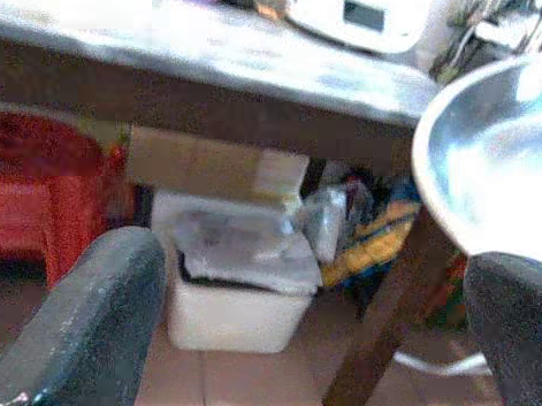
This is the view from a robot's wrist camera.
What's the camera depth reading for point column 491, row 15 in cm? 107.0 cm
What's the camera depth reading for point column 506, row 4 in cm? 105.0 cm
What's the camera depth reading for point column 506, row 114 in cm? 22.9 cm
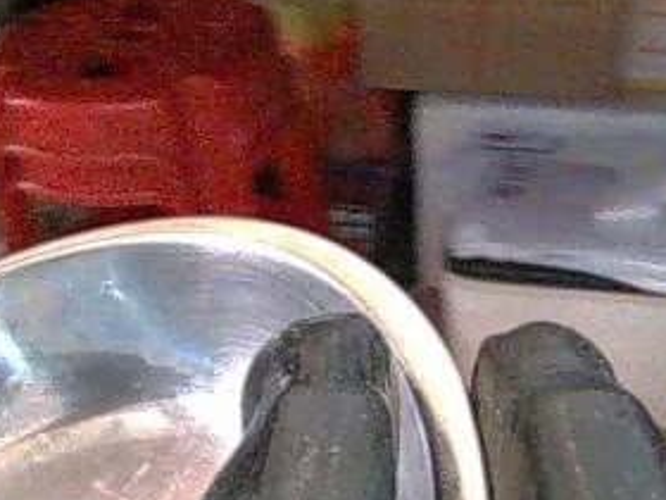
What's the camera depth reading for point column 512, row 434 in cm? 8.0 cm
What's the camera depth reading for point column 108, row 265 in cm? 16.6 cm
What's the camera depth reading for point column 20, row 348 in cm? 17.5 cm
